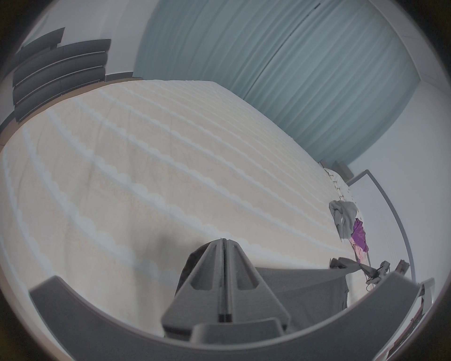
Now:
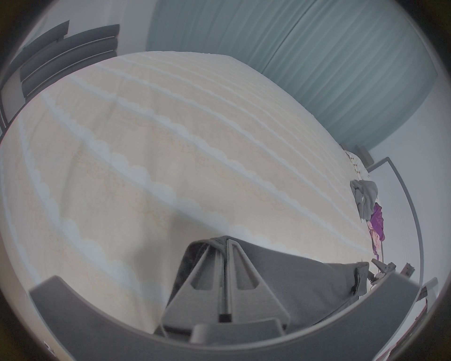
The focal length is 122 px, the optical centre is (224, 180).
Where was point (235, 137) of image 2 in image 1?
[209, 196]
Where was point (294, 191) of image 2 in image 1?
[266, 239]
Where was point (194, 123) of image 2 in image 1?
[170, 187]
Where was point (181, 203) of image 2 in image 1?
[162, 273]
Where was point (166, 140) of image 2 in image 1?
[144, 212]
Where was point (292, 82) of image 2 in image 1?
[272, 106]
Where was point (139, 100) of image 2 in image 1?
[116, 160]
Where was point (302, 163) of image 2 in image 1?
[277, 205]
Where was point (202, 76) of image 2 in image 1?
[181, 116]
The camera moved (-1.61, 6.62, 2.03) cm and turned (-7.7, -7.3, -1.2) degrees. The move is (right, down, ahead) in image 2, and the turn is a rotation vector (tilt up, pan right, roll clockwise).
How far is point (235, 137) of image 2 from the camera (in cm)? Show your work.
In image 1: (209, 196)
Lens distortion: small
Without the rotation = (209, 196) rotated by (7.7, 7.3, 1.2) degrees = (225, 179)
Shift in y = 179 - 137 = 42 px
Pixels from centre = 179 - 180 = -1 px
Depth = (focal length * move down - pixels from centre * move ahead) / shift = (122 * 6.62 - (-1) * 2.03) / 42 = (807.64 - (-2.03)) / 42 = 809.67 / 42 = 19.3 cm
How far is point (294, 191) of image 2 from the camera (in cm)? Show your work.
In image 1: (266, 239)
Lens distortion: too large to triangulate
Estimated depth: about 18.9 cm
